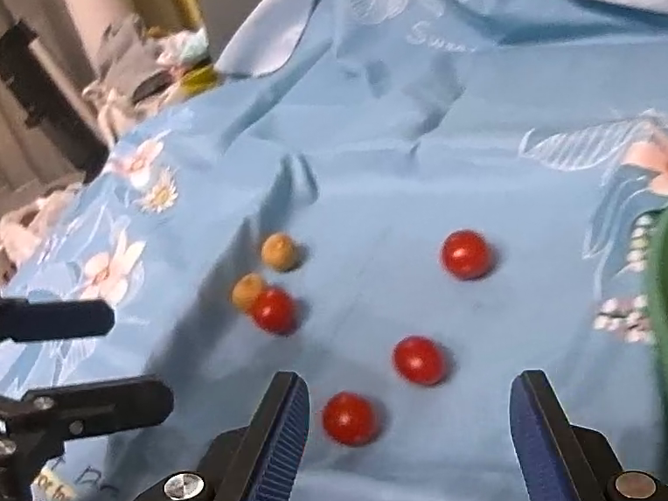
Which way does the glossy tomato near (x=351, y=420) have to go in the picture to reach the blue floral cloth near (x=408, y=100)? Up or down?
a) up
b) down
a) up

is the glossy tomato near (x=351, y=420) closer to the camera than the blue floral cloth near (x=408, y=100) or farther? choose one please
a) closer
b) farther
a) closer

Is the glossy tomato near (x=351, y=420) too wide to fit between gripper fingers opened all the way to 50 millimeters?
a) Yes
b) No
b) No

